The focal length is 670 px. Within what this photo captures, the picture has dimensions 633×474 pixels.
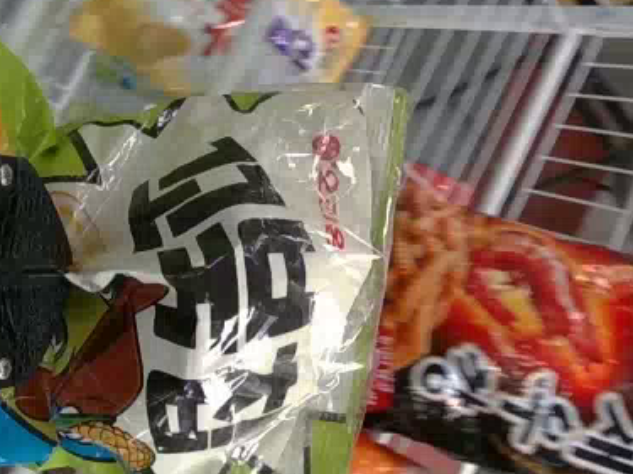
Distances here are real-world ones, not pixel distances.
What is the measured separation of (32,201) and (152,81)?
0.430 meters

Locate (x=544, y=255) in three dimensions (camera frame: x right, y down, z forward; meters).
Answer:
(0.127, 0.011, 0.375)

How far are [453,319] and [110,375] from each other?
244mm

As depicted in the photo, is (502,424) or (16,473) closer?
(16,473)

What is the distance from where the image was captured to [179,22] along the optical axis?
54.0cm

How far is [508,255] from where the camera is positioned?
0.380 metres

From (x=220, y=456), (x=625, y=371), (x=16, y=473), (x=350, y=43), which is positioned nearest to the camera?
(x=220, y=456)

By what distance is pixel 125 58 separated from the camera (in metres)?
0.539

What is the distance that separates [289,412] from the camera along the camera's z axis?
183mm

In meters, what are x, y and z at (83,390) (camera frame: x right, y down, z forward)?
(-0.062, 0.041, 0.173)

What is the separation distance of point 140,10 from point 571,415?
42.1 cm

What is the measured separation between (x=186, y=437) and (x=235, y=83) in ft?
0.655

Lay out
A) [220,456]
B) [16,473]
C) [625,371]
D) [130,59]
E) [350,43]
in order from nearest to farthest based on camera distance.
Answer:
[220,456], [16,473], [625,371], [130,59], [350,43]

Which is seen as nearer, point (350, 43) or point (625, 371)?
point (625, 371)

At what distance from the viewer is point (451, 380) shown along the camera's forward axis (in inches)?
14.63

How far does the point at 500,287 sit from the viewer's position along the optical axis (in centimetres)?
37.4

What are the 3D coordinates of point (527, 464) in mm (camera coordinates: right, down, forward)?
(116, 126, 363)

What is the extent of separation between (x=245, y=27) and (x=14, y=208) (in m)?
0.204

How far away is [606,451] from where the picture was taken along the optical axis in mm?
354

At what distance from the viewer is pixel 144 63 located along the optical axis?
545 millimetres

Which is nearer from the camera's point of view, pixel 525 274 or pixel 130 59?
pixel 525 274

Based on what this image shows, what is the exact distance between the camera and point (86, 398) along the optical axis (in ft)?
0.567
